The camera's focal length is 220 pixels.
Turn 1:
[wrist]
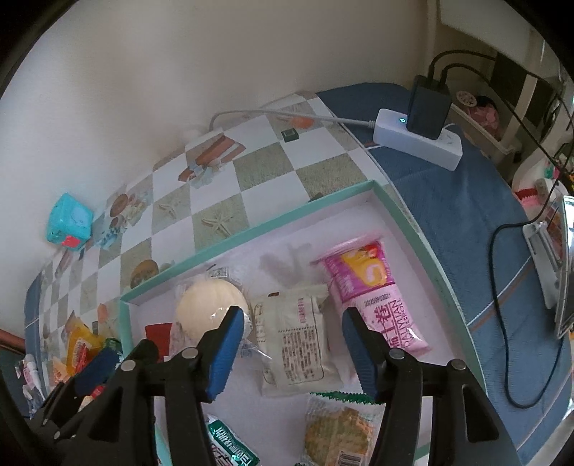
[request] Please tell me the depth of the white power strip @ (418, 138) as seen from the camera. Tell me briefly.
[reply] Around 198 mm.
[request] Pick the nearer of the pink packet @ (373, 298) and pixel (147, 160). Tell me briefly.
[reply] The pink packet @ (373, 298).
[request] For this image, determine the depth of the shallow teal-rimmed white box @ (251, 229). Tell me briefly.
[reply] Around 184 mm.
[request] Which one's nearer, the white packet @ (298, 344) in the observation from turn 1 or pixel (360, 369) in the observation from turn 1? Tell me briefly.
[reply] Pixel (360, 369) in the observation from turn 1 is closest.
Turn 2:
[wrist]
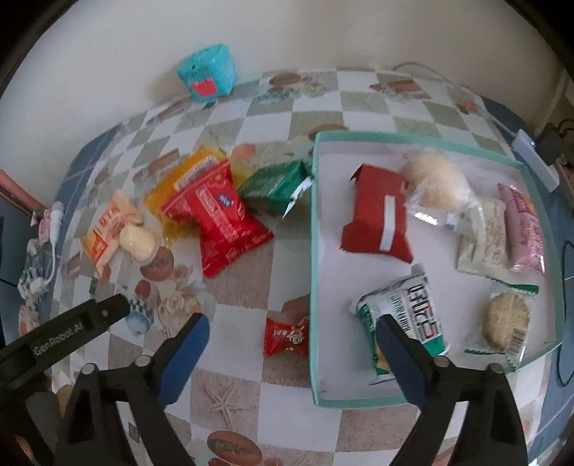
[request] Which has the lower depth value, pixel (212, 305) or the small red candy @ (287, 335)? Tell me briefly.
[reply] The small red candy @ (287, 335) is the nearer one.
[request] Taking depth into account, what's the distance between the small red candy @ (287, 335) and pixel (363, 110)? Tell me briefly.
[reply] roughly 279 mm
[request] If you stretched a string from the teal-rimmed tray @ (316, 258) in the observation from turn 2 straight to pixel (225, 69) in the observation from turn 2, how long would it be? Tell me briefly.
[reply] My estimate is 346 mm.
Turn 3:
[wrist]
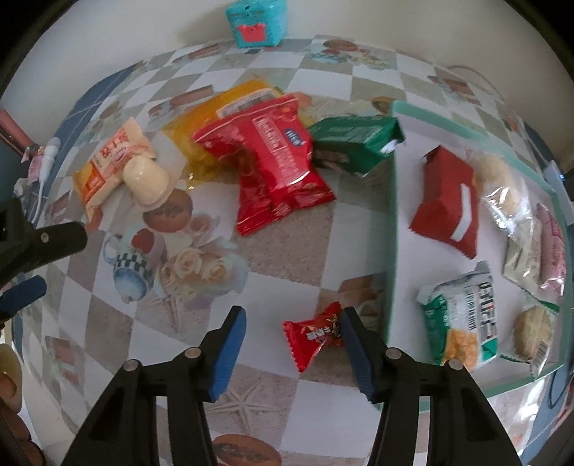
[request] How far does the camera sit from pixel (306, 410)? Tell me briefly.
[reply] Looks like 117 mm.
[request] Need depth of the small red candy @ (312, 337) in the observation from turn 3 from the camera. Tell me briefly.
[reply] It's roughly 108 mm from the lens.
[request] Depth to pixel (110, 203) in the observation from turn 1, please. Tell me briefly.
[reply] It's 300 mm away.
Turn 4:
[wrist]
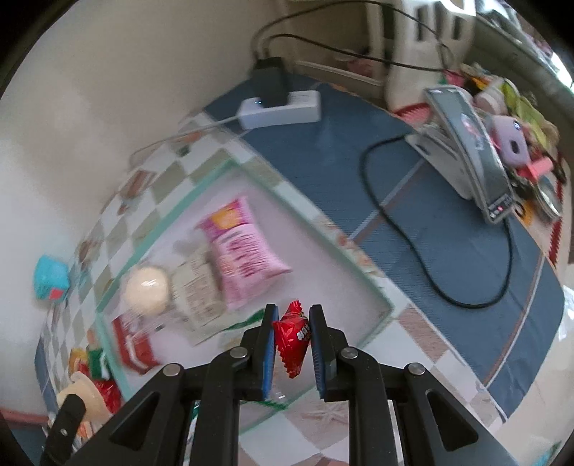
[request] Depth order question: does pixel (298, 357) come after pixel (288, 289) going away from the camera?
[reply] no
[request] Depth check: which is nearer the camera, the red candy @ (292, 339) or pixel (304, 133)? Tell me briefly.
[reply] Closer: the red candy @ (292, 339)
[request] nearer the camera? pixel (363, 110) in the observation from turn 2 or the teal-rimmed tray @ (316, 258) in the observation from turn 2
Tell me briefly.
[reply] The teal-rimmed tray @ (316, 258) in the observation from turn 2, it seems.
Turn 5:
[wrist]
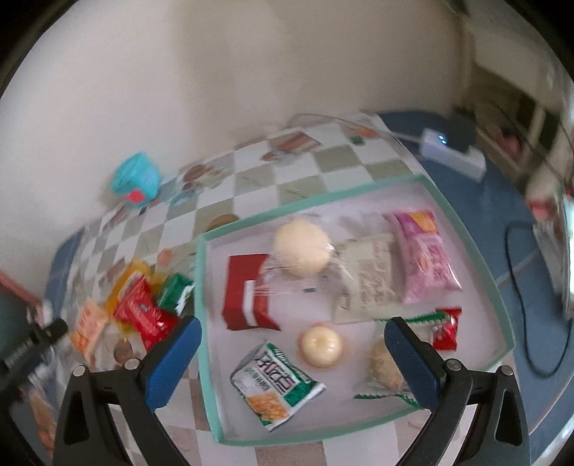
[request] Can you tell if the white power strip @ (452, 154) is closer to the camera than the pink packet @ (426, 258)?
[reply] no
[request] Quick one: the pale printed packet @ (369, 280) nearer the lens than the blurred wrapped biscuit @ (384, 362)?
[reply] no
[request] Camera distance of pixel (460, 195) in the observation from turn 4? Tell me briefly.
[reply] Roughly 191 mm from the viewpoint.
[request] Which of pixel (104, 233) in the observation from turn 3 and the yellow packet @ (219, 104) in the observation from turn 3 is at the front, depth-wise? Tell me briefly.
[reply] The yellow packet @ (219, 104) in the observation from turn 3 is closer.
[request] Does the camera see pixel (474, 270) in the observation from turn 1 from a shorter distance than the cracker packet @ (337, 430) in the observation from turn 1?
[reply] no
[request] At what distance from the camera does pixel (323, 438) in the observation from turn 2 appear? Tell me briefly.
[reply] About 130 mm from the camera.
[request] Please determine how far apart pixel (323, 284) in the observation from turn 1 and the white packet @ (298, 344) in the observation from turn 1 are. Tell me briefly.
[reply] Around 49 mm, point to point.
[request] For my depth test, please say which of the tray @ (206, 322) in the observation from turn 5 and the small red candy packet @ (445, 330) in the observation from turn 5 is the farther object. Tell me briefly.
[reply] the tray
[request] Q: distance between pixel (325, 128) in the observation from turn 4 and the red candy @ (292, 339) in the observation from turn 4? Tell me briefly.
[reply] Just about 265 mm.
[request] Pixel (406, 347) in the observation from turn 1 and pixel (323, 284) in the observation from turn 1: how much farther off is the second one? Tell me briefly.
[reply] by 39 mm
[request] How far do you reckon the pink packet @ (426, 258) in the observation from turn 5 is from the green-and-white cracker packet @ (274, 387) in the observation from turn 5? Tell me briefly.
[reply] Just about 170 mm.
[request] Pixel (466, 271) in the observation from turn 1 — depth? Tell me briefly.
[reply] Roughly 162 mm from the viewpoint.
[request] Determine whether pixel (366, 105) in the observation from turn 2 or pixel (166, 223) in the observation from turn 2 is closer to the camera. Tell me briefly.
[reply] The closer one is pixel (166, 223) in the observation from turn 2.
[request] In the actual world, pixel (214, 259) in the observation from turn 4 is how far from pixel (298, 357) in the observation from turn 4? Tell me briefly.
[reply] The distance is about 141 mm.
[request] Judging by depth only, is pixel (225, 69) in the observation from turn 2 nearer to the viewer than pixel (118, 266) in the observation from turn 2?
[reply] no
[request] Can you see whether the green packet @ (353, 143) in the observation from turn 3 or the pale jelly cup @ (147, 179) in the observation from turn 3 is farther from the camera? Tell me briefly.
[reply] The pale jelly cup, by depth.
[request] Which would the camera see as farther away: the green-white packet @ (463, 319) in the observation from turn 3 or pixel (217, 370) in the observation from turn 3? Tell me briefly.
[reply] The green-white packet @ (463, 319) in the observation from turn 3 lies farther out.
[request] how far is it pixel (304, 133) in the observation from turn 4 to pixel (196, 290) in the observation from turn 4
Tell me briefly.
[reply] Around 232 mm.
